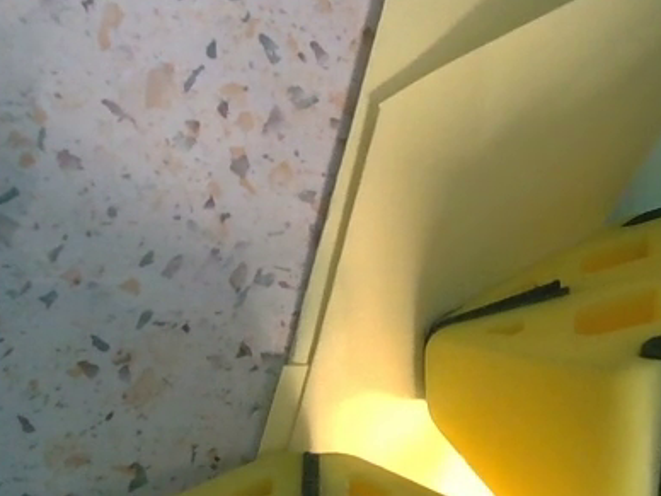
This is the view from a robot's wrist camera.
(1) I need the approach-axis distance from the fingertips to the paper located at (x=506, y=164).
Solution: 32 millimeters.
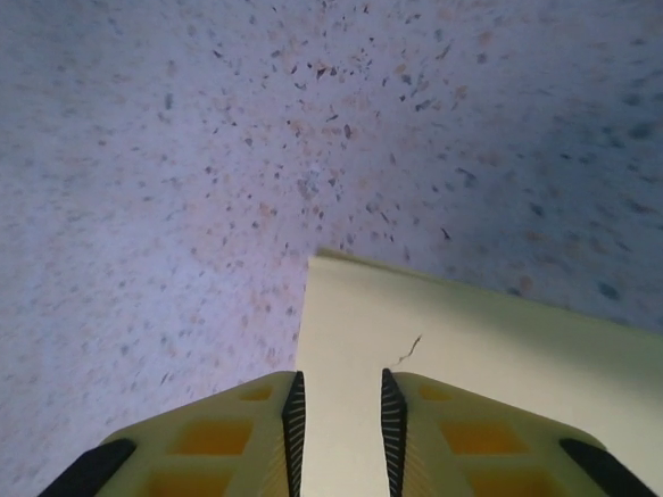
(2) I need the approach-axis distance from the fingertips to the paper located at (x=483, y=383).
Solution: 18 millimeters.
